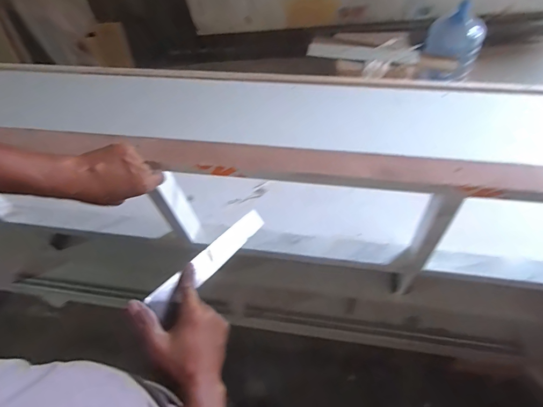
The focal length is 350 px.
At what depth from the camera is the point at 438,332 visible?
3.772ft

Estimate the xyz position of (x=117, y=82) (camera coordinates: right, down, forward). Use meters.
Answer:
(-0.502, -0.396, 1.171)

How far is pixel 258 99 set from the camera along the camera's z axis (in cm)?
109.9

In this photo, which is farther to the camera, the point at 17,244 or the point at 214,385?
the point at 17,244

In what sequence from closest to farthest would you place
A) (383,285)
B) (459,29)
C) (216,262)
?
(216,262) < (383,285) < (459,29)

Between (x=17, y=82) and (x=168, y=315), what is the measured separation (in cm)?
116.4

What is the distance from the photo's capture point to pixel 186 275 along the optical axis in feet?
1.768

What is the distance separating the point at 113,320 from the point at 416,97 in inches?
58.64

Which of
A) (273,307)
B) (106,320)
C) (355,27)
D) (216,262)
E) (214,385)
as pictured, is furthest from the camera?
(355,27)

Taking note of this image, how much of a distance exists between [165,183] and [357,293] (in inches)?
22.33

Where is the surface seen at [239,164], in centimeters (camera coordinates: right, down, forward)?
(-4.8, -6.0, 54.4)

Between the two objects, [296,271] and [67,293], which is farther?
[67,293]

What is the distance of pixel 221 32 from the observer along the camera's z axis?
7.467 feet

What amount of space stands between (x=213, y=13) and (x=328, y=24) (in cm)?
73.1

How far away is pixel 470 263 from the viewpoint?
69.9 centimetres

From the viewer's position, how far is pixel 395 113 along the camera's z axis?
100.8 centimetres

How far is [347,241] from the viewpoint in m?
0.759

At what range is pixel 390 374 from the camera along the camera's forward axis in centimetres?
127.2

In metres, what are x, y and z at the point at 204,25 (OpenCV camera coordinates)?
(-0.423, -1.128, 2.217)

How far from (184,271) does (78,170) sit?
0.202m

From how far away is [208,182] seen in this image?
870 millimetres

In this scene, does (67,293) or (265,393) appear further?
(67,293)

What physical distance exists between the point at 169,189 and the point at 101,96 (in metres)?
0.679
